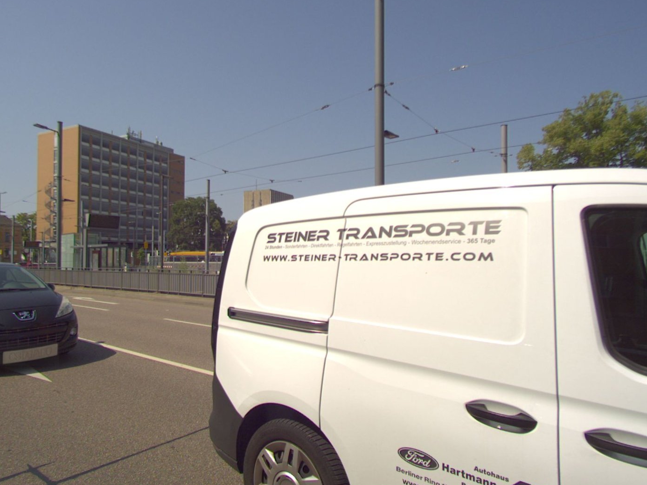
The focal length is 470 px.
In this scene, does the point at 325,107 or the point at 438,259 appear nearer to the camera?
the point at 438,259

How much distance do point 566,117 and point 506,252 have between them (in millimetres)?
478

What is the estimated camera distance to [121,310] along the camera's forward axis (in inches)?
532

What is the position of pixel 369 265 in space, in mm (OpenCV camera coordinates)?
(189, 95, 1984)

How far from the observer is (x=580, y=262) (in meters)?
1.57

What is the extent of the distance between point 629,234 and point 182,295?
57.0 feet

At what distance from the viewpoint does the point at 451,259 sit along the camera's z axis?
70.9 inches

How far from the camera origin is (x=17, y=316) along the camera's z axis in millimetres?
5650

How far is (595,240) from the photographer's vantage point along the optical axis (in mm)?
1614

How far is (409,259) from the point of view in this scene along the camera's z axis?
2.00 meters

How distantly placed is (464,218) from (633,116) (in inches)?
23.4

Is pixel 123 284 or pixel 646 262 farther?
pixel 123 284

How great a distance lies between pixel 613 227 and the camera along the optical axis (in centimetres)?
157

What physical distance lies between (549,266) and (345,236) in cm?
90

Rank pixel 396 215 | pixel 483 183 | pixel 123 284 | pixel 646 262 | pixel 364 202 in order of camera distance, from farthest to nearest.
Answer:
pixel 123 284 > pixel 364 202 > pixel 396 215 > pixel 483 183 > pixel 646 262

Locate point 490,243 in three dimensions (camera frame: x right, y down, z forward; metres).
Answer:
(0.58, 0.00, 1.69)

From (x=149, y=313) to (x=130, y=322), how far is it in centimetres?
224

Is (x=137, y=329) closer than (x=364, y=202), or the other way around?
(x=364, y=202)

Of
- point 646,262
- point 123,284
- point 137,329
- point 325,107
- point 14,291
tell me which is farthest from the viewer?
point 123,284

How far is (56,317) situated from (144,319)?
5366mm

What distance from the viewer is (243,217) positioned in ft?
8.86

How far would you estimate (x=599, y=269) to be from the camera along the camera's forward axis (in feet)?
4.95

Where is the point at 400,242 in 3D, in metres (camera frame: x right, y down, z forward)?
(0.33, 0.00, 2.05)
